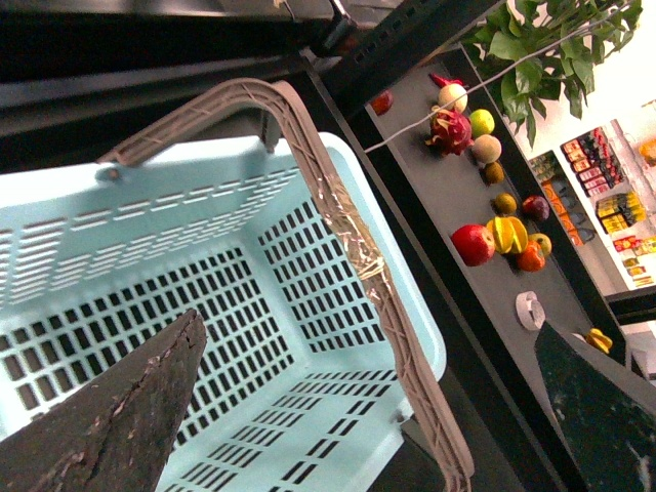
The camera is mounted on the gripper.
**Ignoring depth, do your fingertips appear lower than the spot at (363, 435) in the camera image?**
No.

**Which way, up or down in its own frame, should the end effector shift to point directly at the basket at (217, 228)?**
Down.

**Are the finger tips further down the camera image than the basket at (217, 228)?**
Yes.

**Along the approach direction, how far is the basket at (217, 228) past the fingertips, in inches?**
Approximately 14.0 in.

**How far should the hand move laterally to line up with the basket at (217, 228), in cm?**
Left: 13.9 cm.

